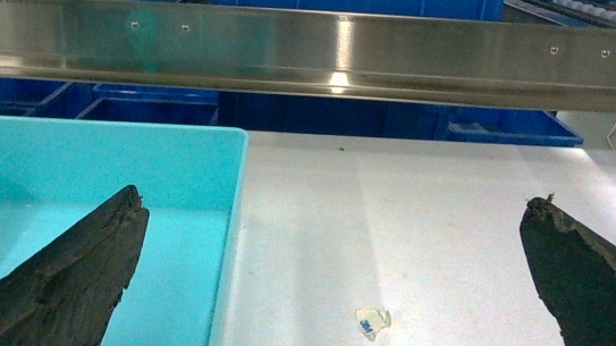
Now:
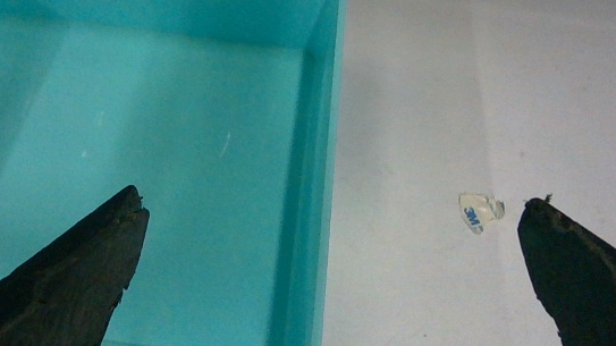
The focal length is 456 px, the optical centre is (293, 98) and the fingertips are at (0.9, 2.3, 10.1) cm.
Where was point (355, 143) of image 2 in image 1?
[269, 277]
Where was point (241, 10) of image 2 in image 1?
[175, 181]
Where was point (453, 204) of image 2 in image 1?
[350, 318]
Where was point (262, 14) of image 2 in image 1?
[192, 182]
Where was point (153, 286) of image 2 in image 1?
out of view
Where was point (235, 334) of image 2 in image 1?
out of view
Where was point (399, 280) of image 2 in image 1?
out of view
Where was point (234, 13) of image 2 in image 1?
[170, 184]
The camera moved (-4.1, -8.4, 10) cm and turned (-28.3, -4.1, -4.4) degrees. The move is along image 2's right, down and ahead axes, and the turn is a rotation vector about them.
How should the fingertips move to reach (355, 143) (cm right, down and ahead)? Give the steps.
Same point in image 1: (269, 277)
Lens distortion: small
Without the rotation = (269, 277) rotated by (28.3, 4.1, 4.4) degrees = (298, 42)
Shift in y = 42 - 143 = -101 px
Pixels from centre = 42 - 98 = -56 px
Depth = (focal length * move down - pixels from centre * move ahead) / shift = (456 * (-8.4) - (-56) * 10) / (-101) = (-3830.4 - (-560)) / (-101) = -3270.4 / (-101) = 32.4 cm
Right of the camera = (x - centre x) * depth / focal length = (355 - 293) * 32.4 / 456 = 4.4 cm
Down from the camera = (y - centre y) * depth / focal length = (143 - 98) * 32.4 / 456 = 3.2 cm
From the fingertips = (right, down, depth) - fingertips = (4.4, 3.2, 32.4) - (0.9, 2.3, 10.1) = (3.5, 0.9, 22.3) cm
Between the fingers? no
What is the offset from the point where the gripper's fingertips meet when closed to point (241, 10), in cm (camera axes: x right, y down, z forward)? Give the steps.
Same point in image 1: (175, 181)
Lens distortion: small
Without the rotation = (175, 181) rotated by (28.3, 4.1, 4.4) degrees = (209, -58)
Shift in y = -58 - 10 = -68 px
Pixels from centre = -58 - 98 = -156 px
Depth = (focal length * move down - pixels from centre * move ahead) / shift = (456 * (-8.4) - (-156) * 10) / (-68) = (-3830.4 - (-1560)) / (-68) = -2270.4 / (-68) = 33.4 cm
Right of the camera = (x - centre x) * depth / focal length = (241 - 293) * 33.4 / 456 = -3.8 cm
Down from the camera = (y - centre y) * depth / focal length = (10 - 98) * 33.4 / 456 = -6.4 cm
From the fingertips = (right, down, depth) - fingertips = (-3.8, -6.4, 33.4) - (0.9, 2.3, 10.1) = (-4.7, -8.7, 23.3) cm
Between the fingers? no
